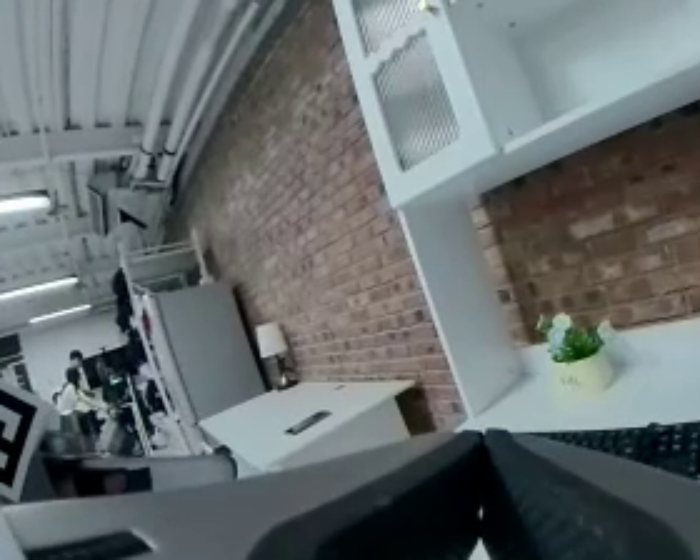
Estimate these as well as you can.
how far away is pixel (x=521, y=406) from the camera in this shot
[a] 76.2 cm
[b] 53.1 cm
a

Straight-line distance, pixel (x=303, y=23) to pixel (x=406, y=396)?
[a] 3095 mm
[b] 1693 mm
b

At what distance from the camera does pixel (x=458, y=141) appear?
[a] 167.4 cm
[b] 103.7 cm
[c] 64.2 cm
c

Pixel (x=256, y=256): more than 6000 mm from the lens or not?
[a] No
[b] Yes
a

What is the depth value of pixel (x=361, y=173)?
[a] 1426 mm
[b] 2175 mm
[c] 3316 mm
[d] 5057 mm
a

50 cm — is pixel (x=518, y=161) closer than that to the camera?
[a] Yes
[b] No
b

